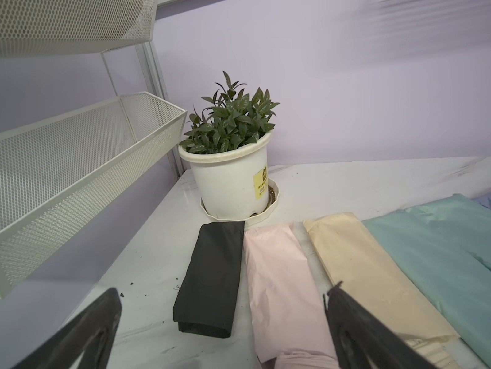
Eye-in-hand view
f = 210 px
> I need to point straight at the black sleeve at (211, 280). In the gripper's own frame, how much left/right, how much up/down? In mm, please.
To center the black sleeve at (211, 280) on the tool axis, the gripper moves 21 millimetres to the left and 143 millimetres down.
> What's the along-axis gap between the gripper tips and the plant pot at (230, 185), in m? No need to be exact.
For the fingertips to be even with the plant pot at (230, 185), the arm must advance 0.23 metres.
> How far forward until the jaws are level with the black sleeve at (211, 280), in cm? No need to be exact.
In the pointing direction, the distance still to close between the jaws and the black sleeve at (211, 280) is 13 centimetres.
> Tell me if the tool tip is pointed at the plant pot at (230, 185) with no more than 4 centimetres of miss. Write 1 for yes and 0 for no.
0
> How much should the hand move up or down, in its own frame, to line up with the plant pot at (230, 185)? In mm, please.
In the end effector's frame, the vertical correction needed to align with the plant pot at (230, 185) is 67 millimetres down.
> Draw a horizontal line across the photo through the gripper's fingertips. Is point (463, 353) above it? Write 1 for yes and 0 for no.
0.
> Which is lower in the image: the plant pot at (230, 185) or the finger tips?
In the image, the finger tips appear lower than the plant pot at (230, 185).
